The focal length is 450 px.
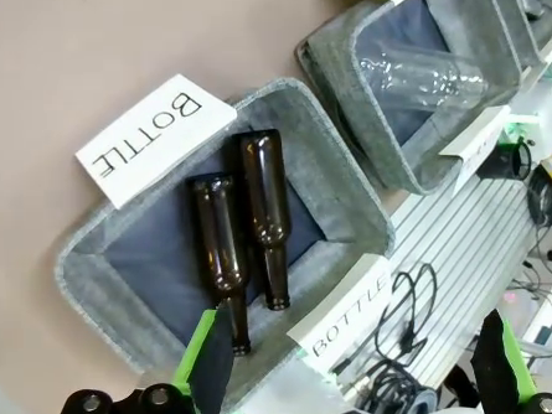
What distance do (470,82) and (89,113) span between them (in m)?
0.474

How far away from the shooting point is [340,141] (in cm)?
41.2

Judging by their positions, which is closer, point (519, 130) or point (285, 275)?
point (285, 275)

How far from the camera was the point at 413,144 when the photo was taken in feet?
1.826

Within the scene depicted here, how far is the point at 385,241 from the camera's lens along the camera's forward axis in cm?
44.8

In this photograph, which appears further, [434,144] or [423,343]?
[423,343]

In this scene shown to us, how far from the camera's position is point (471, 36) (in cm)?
54.4

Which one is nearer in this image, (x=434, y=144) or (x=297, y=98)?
(x=297, y=98)

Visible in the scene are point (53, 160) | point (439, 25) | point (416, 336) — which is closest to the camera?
point (53, 160)

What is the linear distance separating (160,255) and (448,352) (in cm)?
64.3

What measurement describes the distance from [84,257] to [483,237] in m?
0.745

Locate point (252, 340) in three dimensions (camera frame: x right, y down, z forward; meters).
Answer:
(-0.028, 0.145, 0.475)

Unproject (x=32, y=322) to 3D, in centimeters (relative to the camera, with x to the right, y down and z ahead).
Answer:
(-24.1, 10.8, 38.7)

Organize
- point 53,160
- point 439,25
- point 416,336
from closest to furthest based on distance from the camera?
point 53,160
point 439,25
point 416,336

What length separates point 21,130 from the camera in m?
0.371

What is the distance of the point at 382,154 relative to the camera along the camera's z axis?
48.2cm

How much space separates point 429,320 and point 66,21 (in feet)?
2.428

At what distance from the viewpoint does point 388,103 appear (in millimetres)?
529

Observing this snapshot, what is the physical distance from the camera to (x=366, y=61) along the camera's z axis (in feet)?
1.634

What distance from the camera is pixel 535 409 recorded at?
0.264 ft

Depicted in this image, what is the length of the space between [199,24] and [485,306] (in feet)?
2.585

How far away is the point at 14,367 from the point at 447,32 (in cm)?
65.9

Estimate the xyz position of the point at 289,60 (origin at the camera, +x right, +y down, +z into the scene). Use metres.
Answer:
(0.013, -0.165, 0.484)
